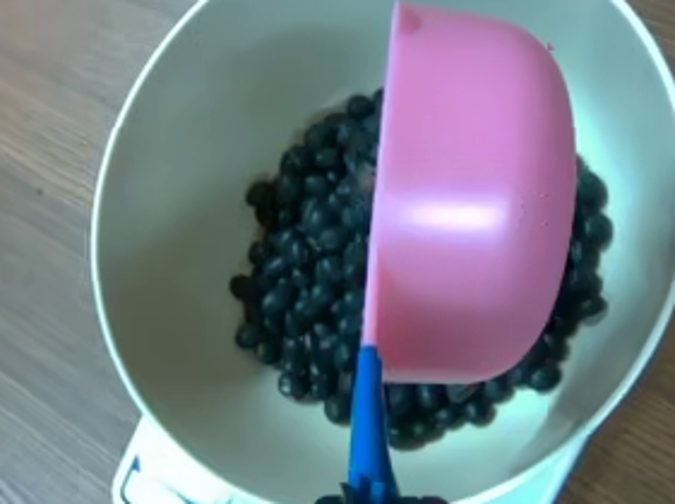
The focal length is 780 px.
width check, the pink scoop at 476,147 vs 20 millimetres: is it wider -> Yes.
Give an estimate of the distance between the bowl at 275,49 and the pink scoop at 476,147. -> 14.9 centimetres.
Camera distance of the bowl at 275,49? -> 25.8 centimetres.
